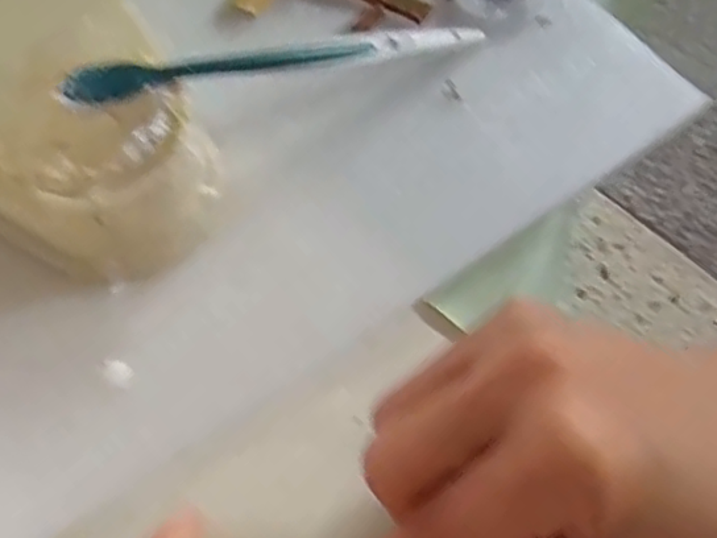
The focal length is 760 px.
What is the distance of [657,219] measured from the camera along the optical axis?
3.887 ft

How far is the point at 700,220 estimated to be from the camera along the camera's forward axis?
118.3 cm

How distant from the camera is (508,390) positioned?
177 millimetres

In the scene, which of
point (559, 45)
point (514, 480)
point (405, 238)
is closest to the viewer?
point (514, 480)

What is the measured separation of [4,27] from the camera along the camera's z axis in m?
0.265

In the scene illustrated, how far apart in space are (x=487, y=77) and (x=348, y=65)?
0.065m

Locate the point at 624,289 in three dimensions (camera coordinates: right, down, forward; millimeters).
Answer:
(390, 30, 1119)

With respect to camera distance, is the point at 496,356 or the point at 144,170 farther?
the point at 144,170

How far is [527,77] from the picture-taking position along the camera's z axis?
34.4 cm

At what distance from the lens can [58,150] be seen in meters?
0.283

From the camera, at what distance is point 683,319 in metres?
1.097

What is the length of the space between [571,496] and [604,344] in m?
0.039

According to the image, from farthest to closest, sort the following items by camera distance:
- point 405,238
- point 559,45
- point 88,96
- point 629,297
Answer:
point 629,297 → point 559,45 → point 405,238 → point 88,96

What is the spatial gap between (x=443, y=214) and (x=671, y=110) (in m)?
0.118

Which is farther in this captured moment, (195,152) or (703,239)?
(703,239)

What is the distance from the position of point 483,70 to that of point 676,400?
0.655 ft

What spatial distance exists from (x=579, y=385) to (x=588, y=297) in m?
0.986

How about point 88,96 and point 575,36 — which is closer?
point 88,96

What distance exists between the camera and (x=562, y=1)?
365 mm

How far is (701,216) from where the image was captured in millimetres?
1187

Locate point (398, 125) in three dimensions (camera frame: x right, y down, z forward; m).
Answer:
(0.017, -0.061, 0.324)

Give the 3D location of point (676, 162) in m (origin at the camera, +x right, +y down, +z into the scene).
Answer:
(0.516, -0.172, 1.238)

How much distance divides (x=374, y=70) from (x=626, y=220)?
932 millimetres
